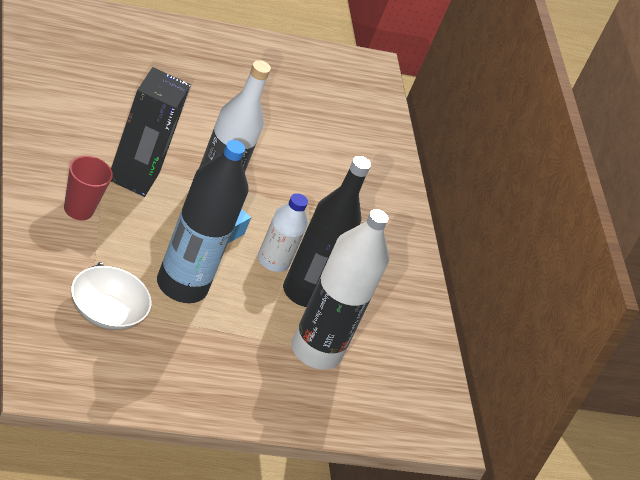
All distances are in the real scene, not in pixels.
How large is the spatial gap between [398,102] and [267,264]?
0.59 m

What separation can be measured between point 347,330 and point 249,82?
17.33 inches

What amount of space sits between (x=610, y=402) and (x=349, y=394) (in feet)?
4.68

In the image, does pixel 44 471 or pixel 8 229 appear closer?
pixel 8 229

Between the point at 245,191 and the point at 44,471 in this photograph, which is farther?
the point at 44,471

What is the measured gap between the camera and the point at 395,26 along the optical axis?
16.637ft

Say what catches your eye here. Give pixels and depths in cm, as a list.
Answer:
- cup (86, 186): 322.9 cm

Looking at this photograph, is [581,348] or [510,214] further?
[510,214]

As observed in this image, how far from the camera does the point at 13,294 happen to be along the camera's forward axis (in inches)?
123.20

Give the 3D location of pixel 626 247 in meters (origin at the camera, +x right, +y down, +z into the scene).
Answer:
(0.641, 0.016, 4.160)

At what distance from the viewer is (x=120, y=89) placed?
356.5 cm

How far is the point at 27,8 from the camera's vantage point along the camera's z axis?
3644mm

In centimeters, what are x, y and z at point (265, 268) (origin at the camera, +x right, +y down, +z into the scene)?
(-9.2, 4.8, 335.2)

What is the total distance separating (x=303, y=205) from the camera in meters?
3.27

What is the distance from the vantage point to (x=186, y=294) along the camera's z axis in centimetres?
322.0

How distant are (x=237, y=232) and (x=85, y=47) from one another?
0.51 meters

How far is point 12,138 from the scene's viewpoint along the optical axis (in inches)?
133.22

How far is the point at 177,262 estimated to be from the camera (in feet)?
10.45
